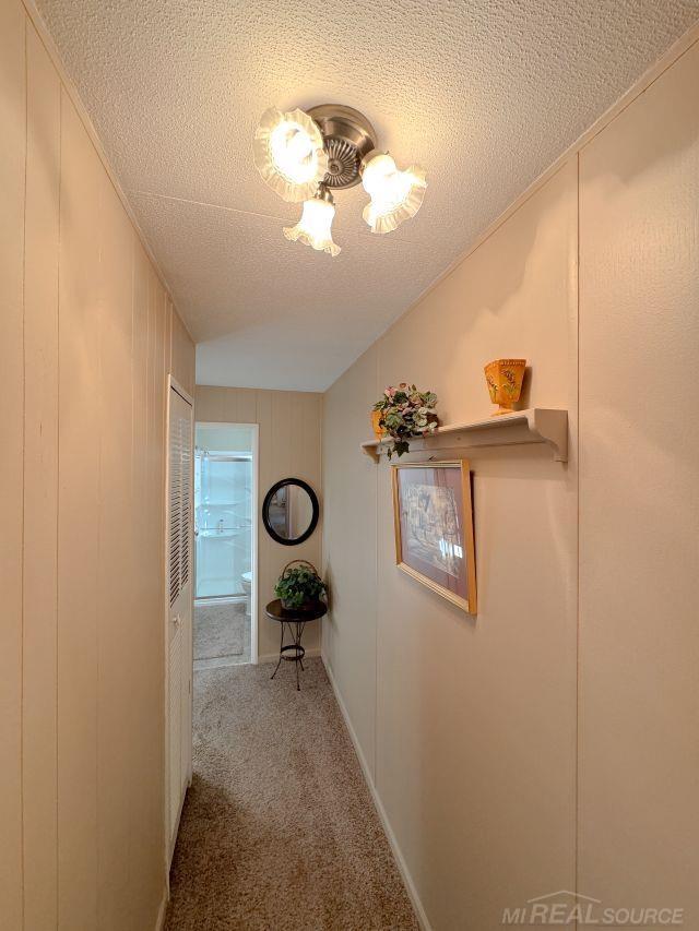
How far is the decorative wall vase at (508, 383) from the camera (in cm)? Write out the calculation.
Opposite edges: (505, 358), (505, 413)
True size ~ 14.5 cm
Size in pixels = 413 - 358 = 55 px
Focal length ~ 370 px
Depth = focal length * true size / size in pixels = 370 * 14.5 / 55 = 97.5 cm
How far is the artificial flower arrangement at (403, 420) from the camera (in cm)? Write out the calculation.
Opposite edges: (400, 383), (400, 457)
True size ~ 28.1 cm
Size in pixels = 457 - 383 = 74 px
Depth = focal length * true size / size in pixels = 370 * 28.1 / 74 = 140.5 cm
